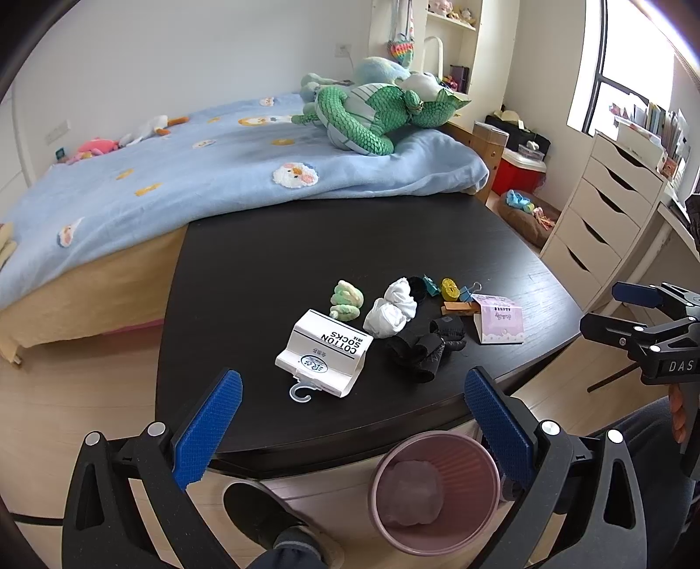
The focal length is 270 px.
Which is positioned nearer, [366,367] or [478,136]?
[366,367]

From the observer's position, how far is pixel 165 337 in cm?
25.6

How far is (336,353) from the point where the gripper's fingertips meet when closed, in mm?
95

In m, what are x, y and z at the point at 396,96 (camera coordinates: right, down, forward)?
(0.099, -0.448, 0.475)

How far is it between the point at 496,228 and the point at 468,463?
43.7 centimetres

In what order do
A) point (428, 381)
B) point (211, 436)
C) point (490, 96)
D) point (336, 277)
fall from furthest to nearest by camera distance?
point (490, 96)
point (336, 277)
point (428, 381)
point (211, 436)

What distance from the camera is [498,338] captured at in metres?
0.278

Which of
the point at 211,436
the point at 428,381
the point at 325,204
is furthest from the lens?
the point at 325,204

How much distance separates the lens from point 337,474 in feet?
1.607

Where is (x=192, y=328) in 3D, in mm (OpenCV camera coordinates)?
(-183, 36, 269)

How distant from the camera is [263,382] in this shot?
0.237 meters

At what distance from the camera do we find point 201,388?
0.223 m

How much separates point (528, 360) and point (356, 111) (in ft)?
1.843

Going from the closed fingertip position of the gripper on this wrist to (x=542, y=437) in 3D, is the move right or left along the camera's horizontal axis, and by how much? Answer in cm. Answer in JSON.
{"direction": "right", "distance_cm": 6.0}

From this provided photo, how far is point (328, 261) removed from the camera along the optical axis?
353 mm

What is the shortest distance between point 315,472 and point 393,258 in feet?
1.521

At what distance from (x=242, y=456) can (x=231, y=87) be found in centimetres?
157.2

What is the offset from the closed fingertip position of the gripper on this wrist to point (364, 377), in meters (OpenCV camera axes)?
(0.012, 0.041, 0.117)

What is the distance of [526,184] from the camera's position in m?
1.347

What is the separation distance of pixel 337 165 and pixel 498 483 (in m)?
0.620

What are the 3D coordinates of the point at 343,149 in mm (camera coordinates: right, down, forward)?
(-20, -333, 547)

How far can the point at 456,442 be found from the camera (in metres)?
0.372

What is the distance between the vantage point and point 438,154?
522 millimetres

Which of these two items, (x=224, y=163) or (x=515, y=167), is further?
(x=515, y=167)

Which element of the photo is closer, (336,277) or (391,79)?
(336,277)

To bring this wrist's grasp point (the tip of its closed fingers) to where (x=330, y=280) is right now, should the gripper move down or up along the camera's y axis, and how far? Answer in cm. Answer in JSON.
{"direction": "up", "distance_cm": 5.5}

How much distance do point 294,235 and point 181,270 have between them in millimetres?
177
